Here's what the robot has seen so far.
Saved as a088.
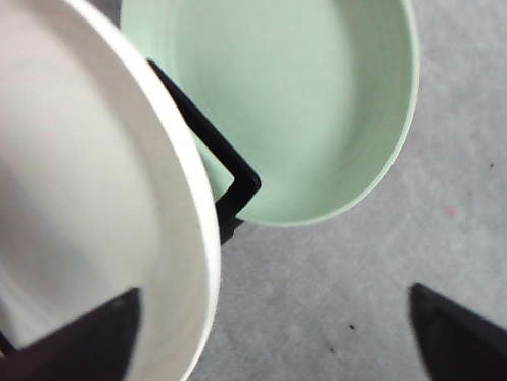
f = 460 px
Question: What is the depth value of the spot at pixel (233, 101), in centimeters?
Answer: 30.3

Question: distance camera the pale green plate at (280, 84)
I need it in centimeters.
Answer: 29.0

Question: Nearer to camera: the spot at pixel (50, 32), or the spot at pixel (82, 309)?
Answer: spot at pixel (50, 32)

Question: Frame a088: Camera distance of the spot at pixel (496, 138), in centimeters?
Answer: 49.6

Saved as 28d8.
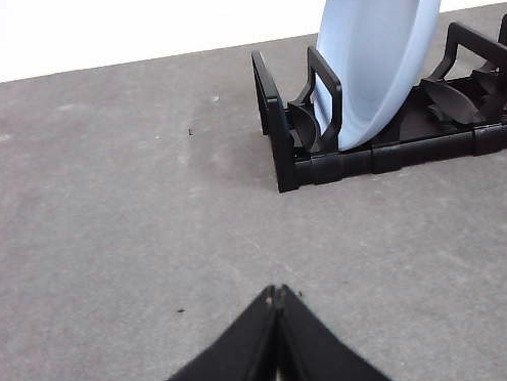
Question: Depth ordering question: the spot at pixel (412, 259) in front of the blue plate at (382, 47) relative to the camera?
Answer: yes

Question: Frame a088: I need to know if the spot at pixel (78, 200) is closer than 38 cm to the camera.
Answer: yes

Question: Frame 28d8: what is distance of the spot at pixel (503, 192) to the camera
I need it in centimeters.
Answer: 32.8

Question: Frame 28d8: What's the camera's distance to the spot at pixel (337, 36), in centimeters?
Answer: 44.5

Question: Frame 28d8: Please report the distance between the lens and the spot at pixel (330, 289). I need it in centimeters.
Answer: 27.5

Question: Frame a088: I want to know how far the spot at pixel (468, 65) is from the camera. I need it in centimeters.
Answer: 53.4

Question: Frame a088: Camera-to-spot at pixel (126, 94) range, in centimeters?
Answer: 17.6

